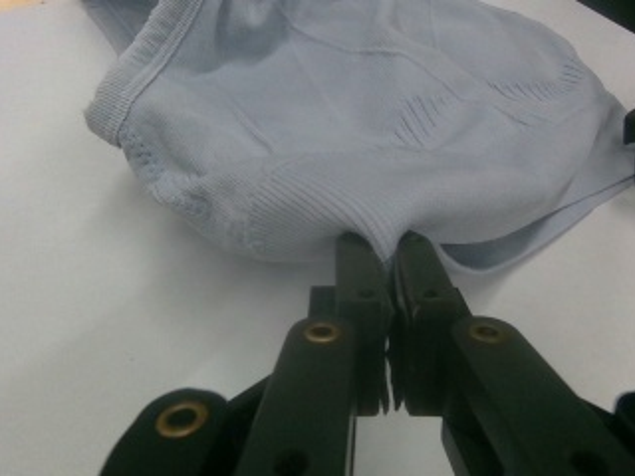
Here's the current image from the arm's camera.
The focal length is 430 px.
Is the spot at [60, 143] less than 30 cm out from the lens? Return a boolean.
true
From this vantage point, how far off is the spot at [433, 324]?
It's about 7.5 cm away.
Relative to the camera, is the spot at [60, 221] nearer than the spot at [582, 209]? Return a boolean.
true
